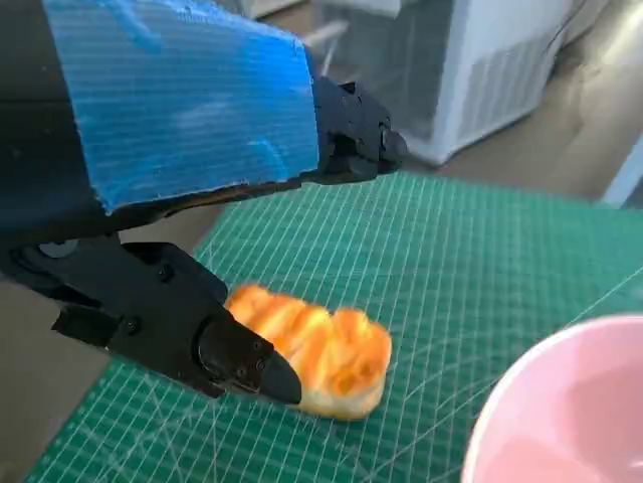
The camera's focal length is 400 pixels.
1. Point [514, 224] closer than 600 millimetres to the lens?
Yes.
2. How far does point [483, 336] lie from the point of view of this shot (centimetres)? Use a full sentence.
The distance from the camera to point [483, 336] is 26.0 centimetres.
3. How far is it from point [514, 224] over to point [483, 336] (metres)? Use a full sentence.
The estimated distance from point [483, 336] to point [514, 224] is 0.115 metres.
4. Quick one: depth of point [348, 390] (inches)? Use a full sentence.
The depth of point [348, 390] is 8.1 inches.
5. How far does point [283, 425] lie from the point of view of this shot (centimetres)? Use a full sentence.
The depth of point [283, 425] is 22.9 centimetres.
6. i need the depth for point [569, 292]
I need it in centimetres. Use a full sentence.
The estimated depth of point [569, 292] from the camera is 27.9 centimetres.
